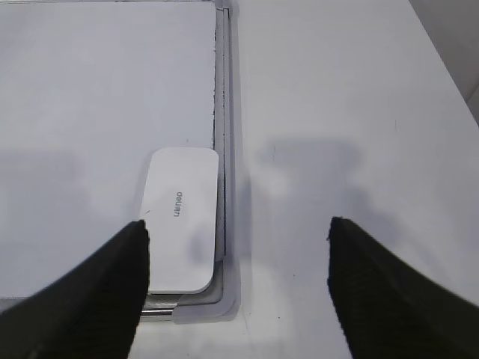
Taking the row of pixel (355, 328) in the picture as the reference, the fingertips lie above it.
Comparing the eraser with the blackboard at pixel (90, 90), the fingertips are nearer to the eraser.
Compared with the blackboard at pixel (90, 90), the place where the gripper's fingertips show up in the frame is lower.
